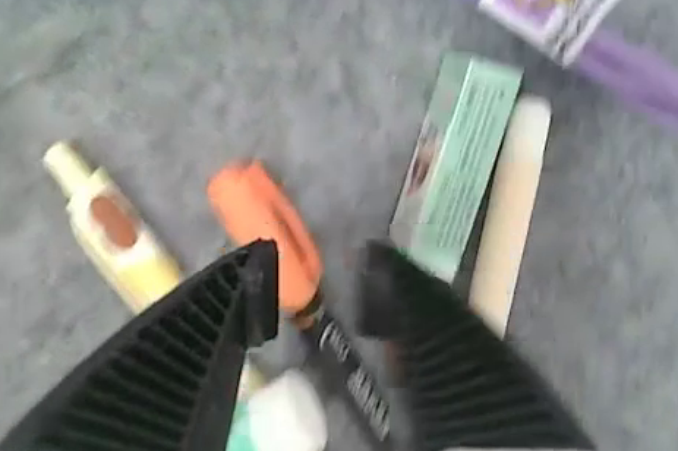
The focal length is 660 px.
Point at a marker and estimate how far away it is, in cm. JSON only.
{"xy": [513, 196], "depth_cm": 19.2}
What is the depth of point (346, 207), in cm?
18.3
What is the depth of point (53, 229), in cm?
16.4
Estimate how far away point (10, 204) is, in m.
0.160
